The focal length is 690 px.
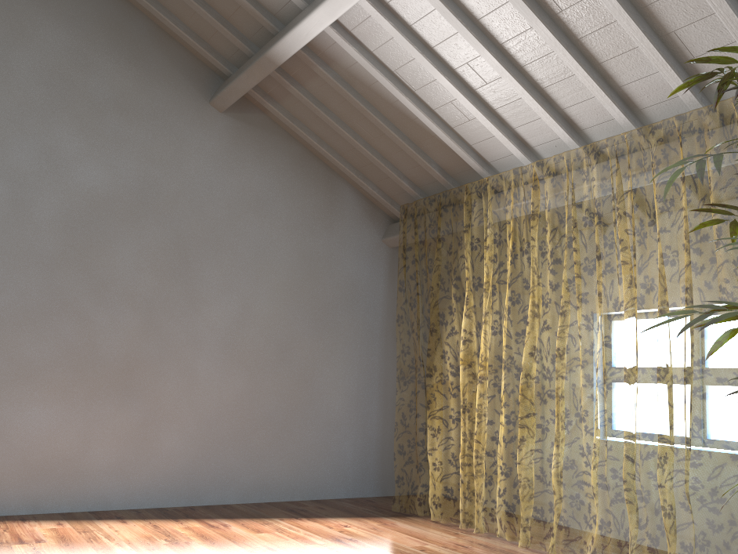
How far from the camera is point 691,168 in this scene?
1135cm

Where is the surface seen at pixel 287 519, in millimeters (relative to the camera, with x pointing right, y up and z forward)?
(-591, -1754, 4992)

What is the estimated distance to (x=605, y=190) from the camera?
12740 mm

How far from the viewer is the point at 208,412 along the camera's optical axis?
550cm

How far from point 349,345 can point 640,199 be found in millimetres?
8173

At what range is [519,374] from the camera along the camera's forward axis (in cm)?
1425

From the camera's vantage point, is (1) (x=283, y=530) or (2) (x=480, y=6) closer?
(2) (x=480, y=6)

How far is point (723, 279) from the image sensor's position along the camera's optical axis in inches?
393

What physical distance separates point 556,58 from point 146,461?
4.00m

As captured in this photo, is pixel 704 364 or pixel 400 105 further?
pixel 704 364

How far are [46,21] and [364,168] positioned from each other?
8.91ft

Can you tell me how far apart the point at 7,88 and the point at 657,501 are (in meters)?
10.9

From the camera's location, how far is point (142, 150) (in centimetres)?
544

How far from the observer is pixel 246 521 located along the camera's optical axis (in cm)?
486

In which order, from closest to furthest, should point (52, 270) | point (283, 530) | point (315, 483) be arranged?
point (283, 530)
point (52, 270)
point (315, 483)

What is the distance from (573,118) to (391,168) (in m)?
1.78

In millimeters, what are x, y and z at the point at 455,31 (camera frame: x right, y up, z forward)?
(533, 1511, 4306)

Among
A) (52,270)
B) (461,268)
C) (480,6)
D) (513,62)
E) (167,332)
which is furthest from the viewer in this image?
(461,268)

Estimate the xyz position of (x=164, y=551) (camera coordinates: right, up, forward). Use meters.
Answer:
(-1.16, -1.55, 3.90)

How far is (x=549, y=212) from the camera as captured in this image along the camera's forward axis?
13.4 metres

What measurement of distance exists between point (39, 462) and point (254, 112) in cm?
324

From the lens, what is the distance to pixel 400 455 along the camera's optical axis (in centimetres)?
1622

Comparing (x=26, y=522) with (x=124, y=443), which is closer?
(x=26, y=522)
